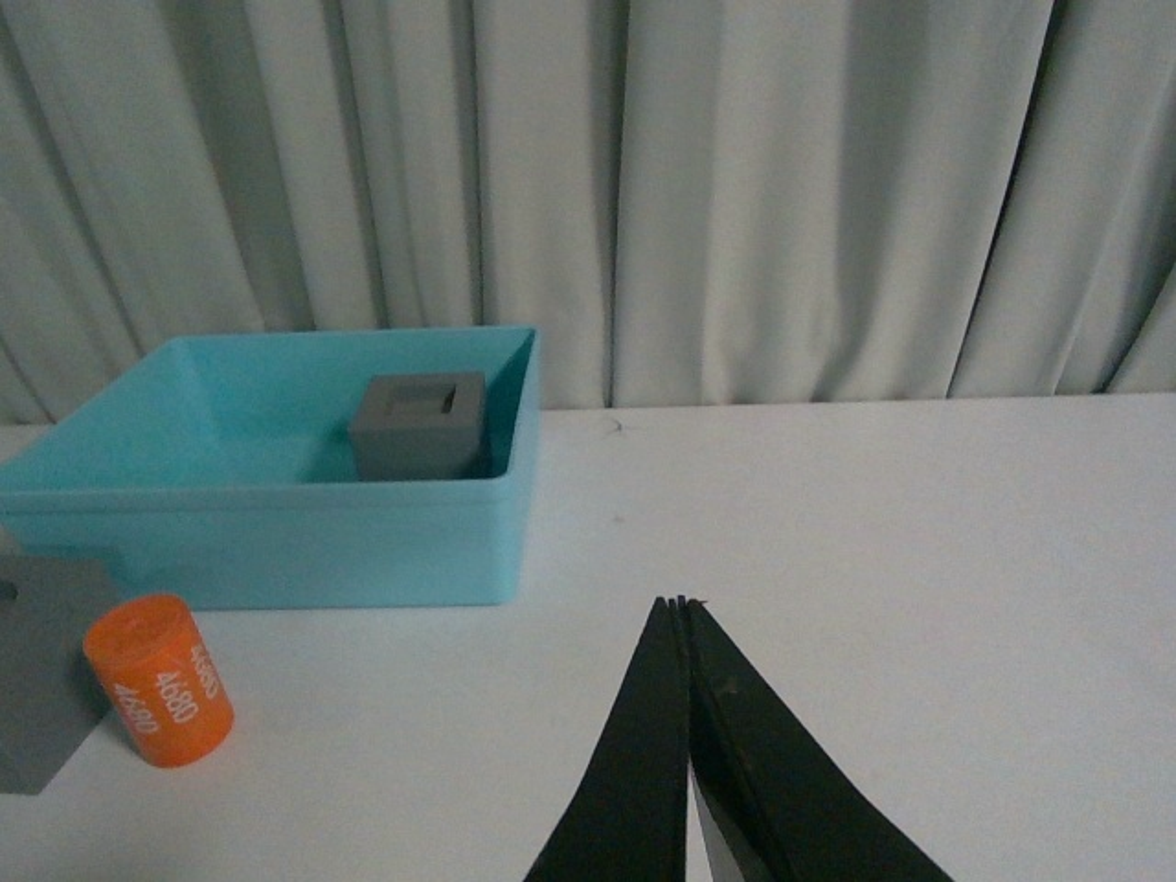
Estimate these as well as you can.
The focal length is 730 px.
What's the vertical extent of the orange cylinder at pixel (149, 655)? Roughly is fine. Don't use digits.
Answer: Three inches.
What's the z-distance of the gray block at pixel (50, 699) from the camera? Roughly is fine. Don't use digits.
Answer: Fifteen inches.
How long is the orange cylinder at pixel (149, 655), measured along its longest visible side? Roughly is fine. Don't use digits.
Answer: Four inches.
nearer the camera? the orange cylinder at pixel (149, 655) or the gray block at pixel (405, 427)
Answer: The orange cylinder.
